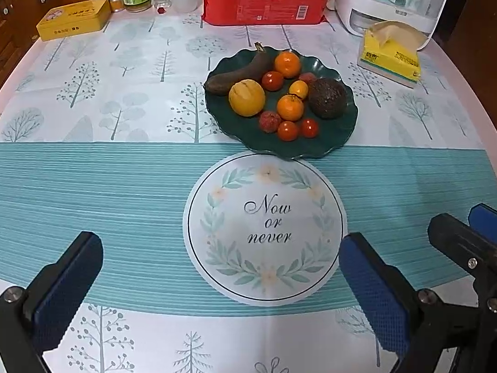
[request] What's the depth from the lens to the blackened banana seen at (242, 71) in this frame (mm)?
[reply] 422
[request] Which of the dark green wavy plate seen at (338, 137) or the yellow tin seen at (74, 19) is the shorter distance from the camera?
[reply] dark green wavy plate
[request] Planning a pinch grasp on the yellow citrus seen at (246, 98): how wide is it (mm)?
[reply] 51
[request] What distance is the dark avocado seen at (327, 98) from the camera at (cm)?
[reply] 37.2
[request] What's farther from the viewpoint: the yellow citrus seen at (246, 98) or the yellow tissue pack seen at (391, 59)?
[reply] yellow tissue pack
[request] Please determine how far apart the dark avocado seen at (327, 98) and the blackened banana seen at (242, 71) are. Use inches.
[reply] 5.4
